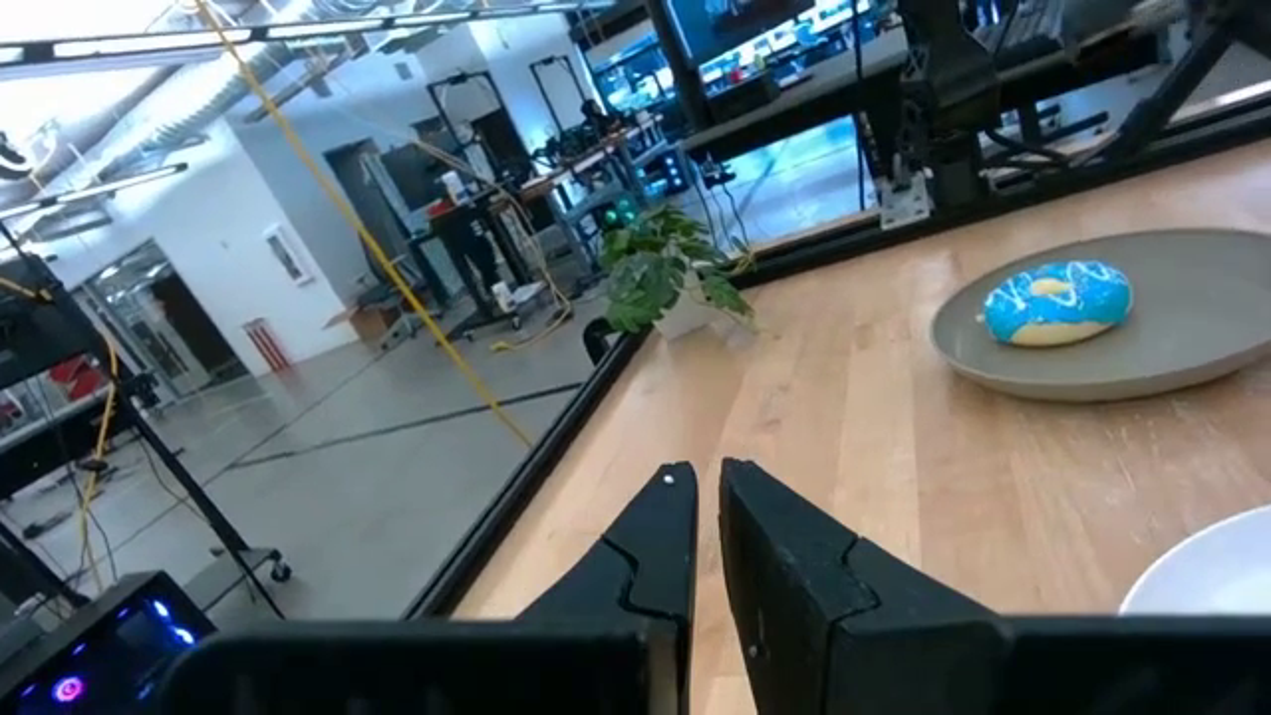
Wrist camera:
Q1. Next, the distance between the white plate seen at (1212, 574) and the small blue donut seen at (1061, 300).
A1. 209 mm

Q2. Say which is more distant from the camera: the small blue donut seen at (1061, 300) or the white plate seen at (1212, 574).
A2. The small blue donut

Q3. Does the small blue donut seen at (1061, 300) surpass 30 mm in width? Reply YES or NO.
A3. YES

